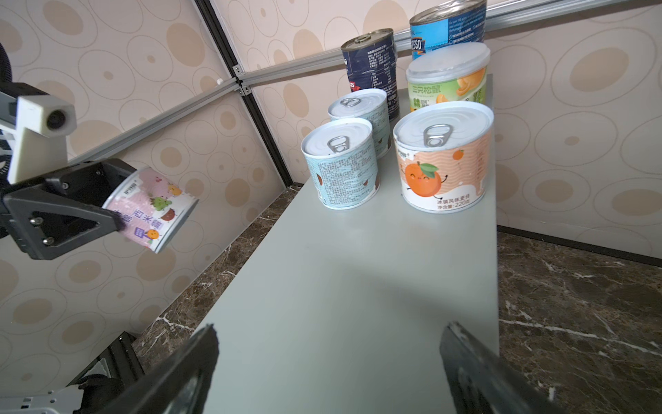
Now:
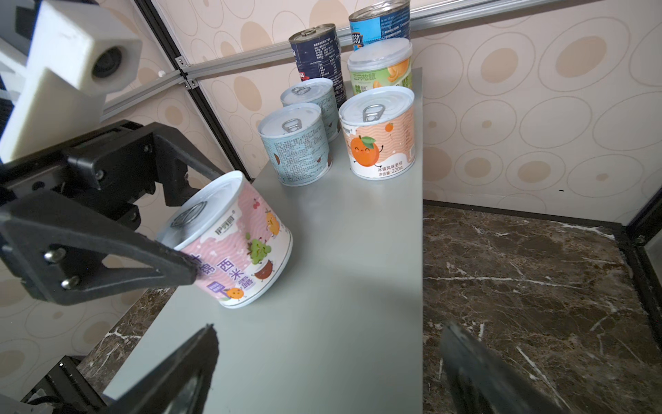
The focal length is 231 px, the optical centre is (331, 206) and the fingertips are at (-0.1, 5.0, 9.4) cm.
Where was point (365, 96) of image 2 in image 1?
[427, 112]
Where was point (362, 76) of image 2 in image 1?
[424, 88]
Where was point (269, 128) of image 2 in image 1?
[313, 145]
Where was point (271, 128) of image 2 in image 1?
[315, 145]
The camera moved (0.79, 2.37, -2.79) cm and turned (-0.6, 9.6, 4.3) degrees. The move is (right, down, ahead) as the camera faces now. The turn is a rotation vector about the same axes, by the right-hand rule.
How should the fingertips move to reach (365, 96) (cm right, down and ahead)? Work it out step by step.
In image 1: (427, 112)
Lens distortion: small
Without the rotation = (427, 112) rotated by (0.6, -9.6, -4.3) degrees = (378, 109)
Parallax in x = 378 - 365 = 13 px
Pixels from centre = 378 - 331 = 47 px
Depth = (focal length * move right - pixels from centre * move ahead) / parallax = (231 * 0.79 - 47 * (-2.79)) / 13 = (182.49 - (-131.13)) / 13 = 313.62 / 13 = 24.1 cm
Right of the camera ~ 3.6 cm
Down from the camera ~ -10.8 cm
From the fingertips = (right, down, depth) - fingertips = (3.6, -10.8, 24.1) - (-0.1, 5.0, 9.4) = (3.7, -15.8, 14.7) cm
Would the fingertips close on that exact spot? no
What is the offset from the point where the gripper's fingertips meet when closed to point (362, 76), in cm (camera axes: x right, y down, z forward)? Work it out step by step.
In image 1: (424, 88)
Lens distortion: small
Without the rotation = (424, 88) rotated by (0.6, -9.6, -4.3) degrees = (373, 86)
Parallax in x = 373 - 362 = 11 px
Pixels from centre = 373 - 331 = 42 px
Depth = (focal length * move right - pixels from centre * move ahead) / parallax = (231 * 0.79 - 42 * (-2.79)) / 11 = (182.49 - (-117.18)) / 11 = 299.67 / 11 = 27.2 cm
Right of the camera ~ 3.7 cm
Down from the camera ~ -14.4 cm
From the fingertips = (right, down, depth) - fingertips = (3.7, -14.4, 27.2) - (-0.1, 5.0, 9.4) = (3.8, -19.4, 17.8) cm
Would the fingertips close on that exact spot? no
